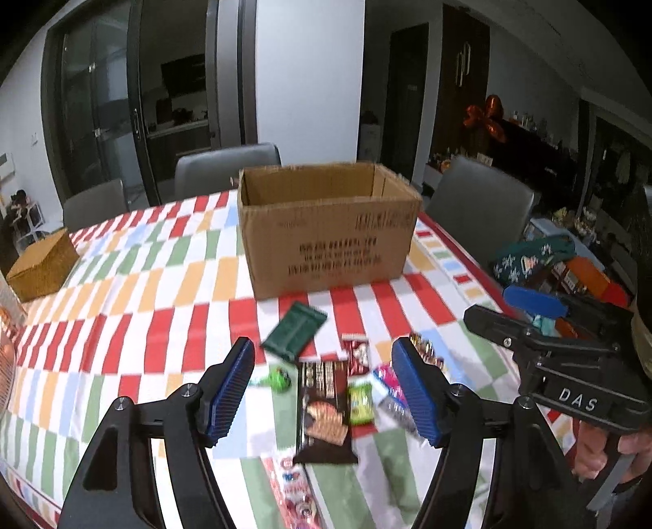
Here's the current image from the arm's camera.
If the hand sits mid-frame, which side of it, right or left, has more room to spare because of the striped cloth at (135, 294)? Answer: right
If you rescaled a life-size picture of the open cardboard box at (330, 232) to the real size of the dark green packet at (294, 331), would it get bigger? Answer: no
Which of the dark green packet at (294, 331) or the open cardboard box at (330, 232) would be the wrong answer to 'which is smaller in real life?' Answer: the open cardboard box
